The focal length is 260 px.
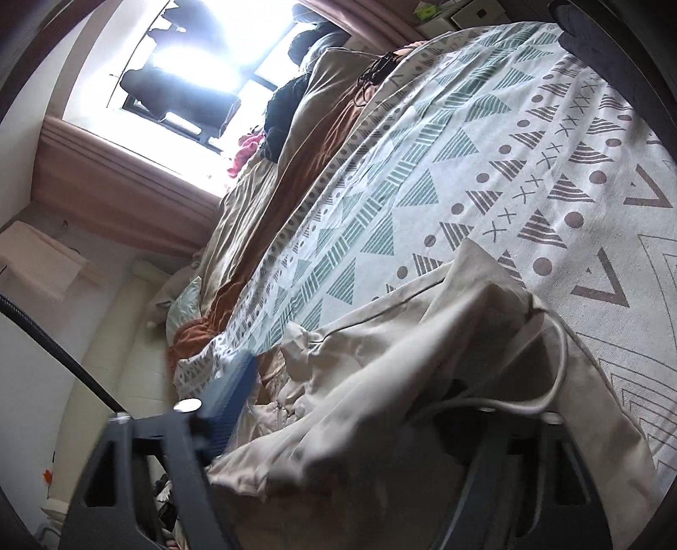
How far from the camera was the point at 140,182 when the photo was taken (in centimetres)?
126.6

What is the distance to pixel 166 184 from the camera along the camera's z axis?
133.7 cm

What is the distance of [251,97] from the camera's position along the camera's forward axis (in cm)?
180.2

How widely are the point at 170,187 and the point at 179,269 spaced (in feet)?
1.788

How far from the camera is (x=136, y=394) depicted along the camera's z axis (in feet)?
3.262

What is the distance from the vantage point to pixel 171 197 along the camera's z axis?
1.371 m

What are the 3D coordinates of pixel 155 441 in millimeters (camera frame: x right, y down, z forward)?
(-52, 45, 55)

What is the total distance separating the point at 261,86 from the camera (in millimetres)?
1776

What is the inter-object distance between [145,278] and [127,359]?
59.4 cm

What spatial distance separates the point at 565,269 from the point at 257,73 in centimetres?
255.5

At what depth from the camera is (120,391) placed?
0.945 metres

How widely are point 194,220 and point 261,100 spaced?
50.23 inches

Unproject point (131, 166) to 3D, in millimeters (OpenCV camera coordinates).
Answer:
(-1299, -774, 1210)

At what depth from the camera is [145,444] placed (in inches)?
2.15
